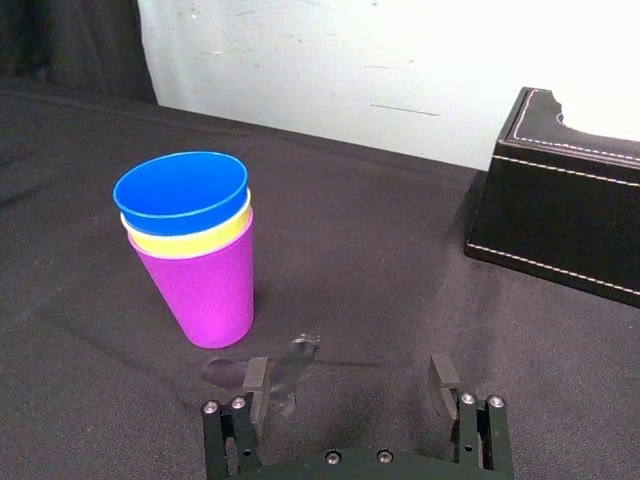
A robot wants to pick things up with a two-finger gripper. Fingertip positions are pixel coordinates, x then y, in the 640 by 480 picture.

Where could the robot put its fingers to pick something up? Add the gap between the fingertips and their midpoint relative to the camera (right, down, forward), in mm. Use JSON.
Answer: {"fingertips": [[108, 250], [272, 212]], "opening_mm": 83, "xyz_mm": [-66, -8, 203]}

